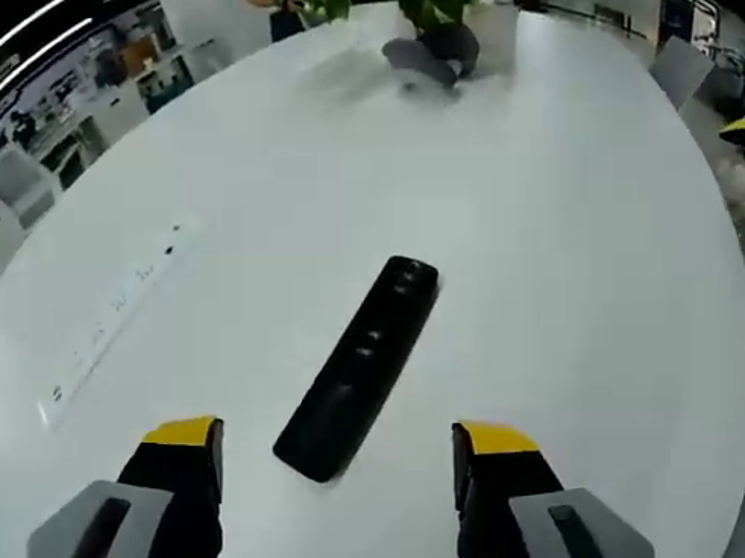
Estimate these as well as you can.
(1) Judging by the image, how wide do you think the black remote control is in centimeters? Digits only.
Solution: 4
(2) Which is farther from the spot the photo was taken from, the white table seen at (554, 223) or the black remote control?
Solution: white table
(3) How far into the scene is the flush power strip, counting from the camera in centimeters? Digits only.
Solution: 26
